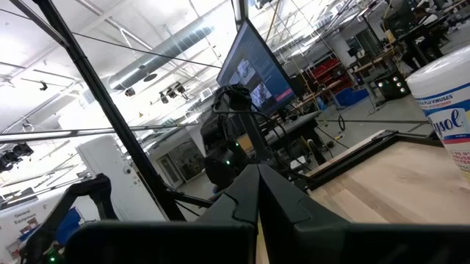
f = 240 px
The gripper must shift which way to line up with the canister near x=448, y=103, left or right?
Right, I think.
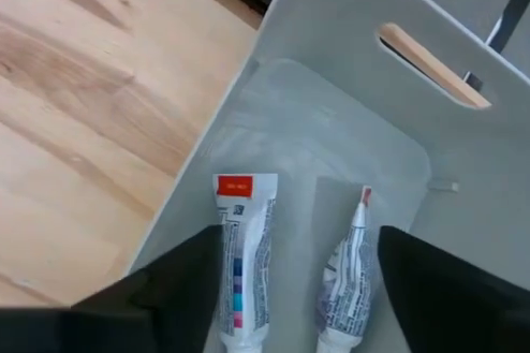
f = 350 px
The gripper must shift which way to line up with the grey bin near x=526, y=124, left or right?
Right, I think.
